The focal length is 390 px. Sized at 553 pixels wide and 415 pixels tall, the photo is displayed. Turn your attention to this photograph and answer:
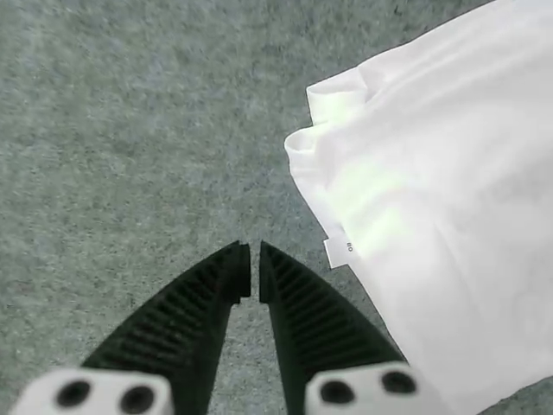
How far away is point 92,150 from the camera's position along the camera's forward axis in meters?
0.199

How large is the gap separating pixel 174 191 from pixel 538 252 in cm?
18.3

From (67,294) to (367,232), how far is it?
6.83 inches

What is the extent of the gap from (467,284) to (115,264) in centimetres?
18.5

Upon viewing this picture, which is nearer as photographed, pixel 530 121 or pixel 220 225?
pixel 530 121

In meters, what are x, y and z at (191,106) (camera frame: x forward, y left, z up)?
(0.191, 0.039, 0.046)

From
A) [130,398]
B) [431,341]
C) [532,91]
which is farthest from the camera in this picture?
[431,341]

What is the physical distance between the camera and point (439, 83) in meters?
0.175

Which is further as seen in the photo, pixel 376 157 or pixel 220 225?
pixel 220 225

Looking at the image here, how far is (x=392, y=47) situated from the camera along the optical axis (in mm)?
180

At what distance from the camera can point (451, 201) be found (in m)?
0.185

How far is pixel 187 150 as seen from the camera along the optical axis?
0.198 metres

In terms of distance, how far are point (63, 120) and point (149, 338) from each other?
14.8cm

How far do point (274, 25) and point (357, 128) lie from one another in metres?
0.060

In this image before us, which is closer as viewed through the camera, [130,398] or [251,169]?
[130,398]

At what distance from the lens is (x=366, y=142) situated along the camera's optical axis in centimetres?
18.1

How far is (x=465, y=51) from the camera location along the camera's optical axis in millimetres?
171

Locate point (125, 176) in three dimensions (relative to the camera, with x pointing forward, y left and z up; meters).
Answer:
(0.203, 0.076, 0.013)

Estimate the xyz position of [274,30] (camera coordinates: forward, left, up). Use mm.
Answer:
(179, -1, 78)

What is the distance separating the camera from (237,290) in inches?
5.02

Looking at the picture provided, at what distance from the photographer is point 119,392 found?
0.233ft

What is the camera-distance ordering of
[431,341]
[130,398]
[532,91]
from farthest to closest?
[431,341] → [532,91] → [130,398]

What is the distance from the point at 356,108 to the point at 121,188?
0.125 m
